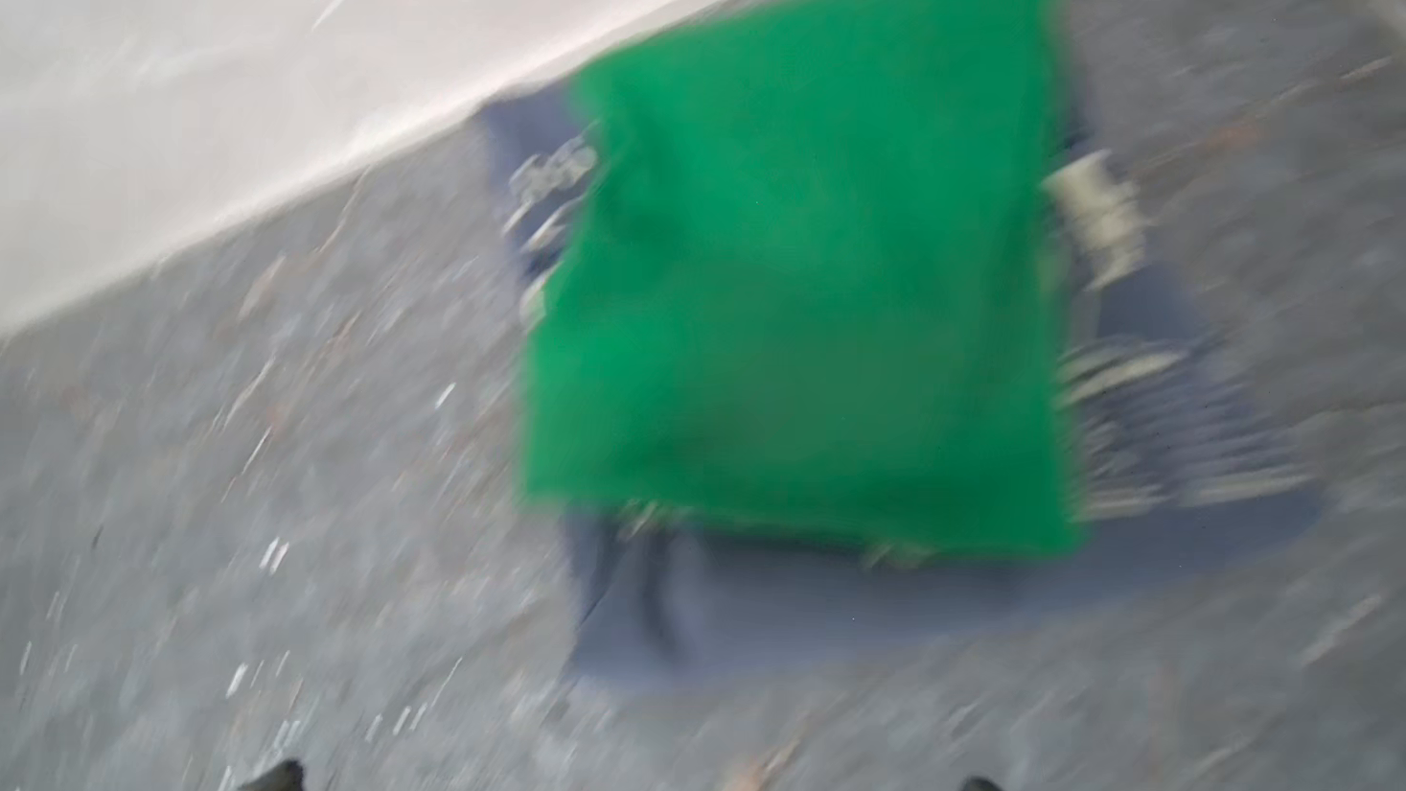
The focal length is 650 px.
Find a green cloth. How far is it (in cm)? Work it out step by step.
Position in the image: (772, 279)
Endpoints: (560, 266), (1039, 252)
Span in the image = sqrt((1039 - 560)**2 + (266 - 252)**2) = 479 px
Actual span ~ 14.3 cm
Distance from the camera = focal length * actual span / span in the image = 650 * 14.3 / 479 = 19.4 cm
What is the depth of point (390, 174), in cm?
36.8
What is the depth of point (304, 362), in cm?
34.0
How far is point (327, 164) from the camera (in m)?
0.39
